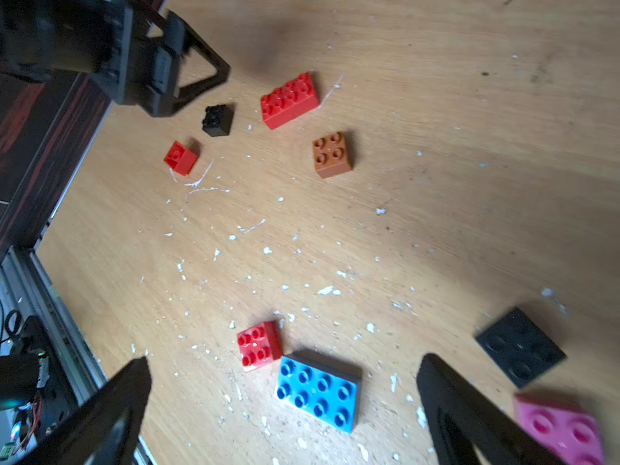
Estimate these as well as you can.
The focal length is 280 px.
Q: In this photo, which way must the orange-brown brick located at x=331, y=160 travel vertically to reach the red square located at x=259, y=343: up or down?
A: down
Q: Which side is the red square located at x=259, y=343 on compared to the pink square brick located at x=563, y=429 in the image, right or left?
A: left
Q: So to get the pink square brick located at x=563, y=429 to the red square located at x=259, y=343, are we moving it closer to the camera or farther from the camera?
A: farther
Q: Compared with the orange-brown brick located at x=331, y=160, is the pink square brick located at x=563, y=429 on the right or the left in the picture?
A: right
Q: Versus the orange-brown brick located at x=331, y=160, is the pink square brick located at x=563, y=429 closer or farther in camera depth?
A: closer
